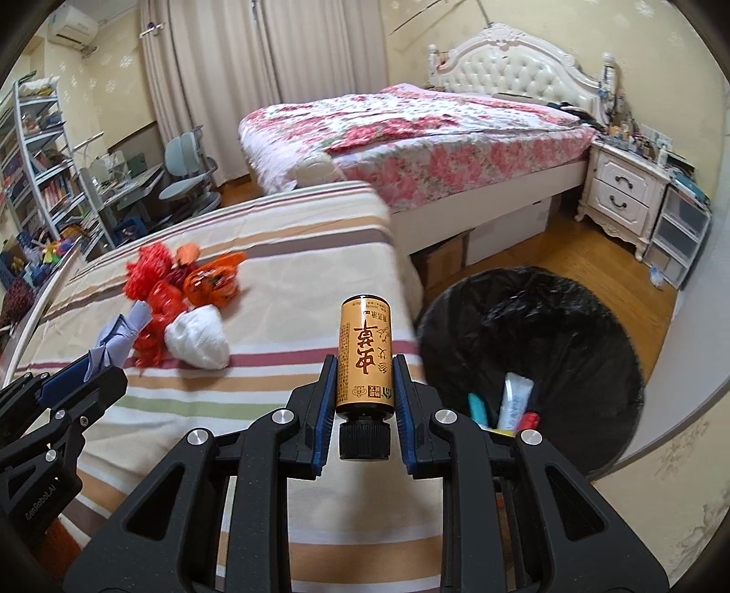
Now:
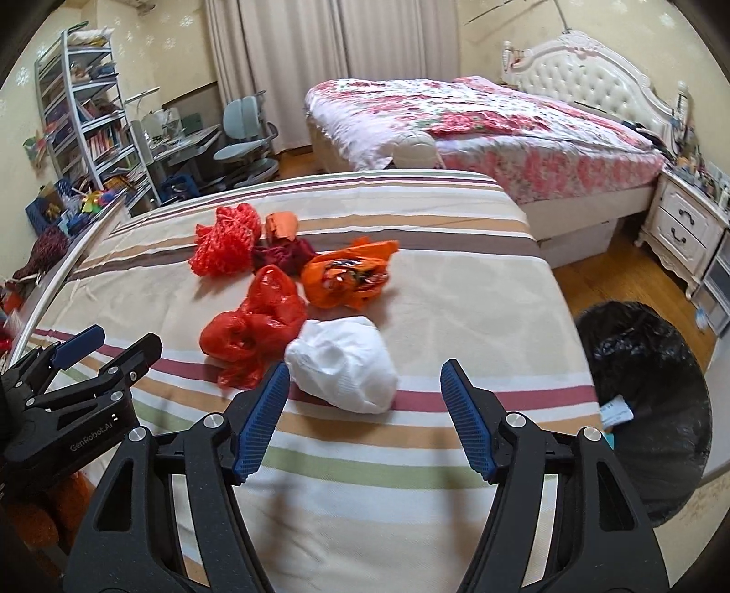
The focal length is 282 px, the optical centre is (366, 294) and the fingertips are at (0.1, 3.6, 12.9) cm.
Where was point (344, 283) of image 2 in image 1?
[203, 287]
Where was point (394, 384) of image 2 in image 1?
[226, 347]
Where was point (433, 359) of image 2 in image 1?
[264, 332]
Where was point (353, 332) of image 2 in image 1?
[198, 314]
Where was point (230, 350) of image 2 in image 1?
[140, 340]
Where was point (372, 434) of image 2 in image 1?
[216, 384]
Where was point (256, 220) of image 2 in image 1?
[166, 253]
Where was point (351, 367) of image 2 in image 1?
[191, 334]
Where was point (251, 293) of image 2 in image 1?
[150, 301]
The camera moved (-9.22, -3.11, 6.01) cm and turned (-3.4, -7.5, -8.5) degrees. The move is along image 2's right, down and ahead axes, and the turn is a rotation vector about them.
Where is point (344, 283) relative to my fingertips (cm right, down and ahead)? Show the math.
Match in image 1: (203, 287)
Lens distortion: too large to triangulate
Depth ≈ 16.3 cm
Right of the camera = (x − centre x) × depth / focal length = (344 − 366) × 16.3 / 282 = -1.3 cm
Down from the camera = (y − centre y) × depth / focal length = (283 − 294) × 16.3 / 282 = -0.6 cm
From the fingertips = (right, down, depth) − fingertips = (-1.3, -0.6, 16.3) − (0.1, 3.6, 12.9) = (-1.4, -4.2, 3.4) cm
If I closed now, would that point be between the fingertips? no
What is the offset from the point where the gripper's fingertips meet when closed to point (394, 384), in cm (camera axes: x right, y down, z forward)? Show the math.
Match in image 1: (226, 347)
Lens distortion: too large to triangulate
Depth ≈ 12.9 cm
Right of the camera ≈ 1.4 cm
Down from the camera ≈ 4.3 cm
From the fingertips = (right, down, depth) − fingertips = (1.4, 4.3, 12.9) − (0.1, 3.6, 12.9) = (1.3, 0.7, 0.0) cm
If I closed now, would that point be between the fingertips? yes
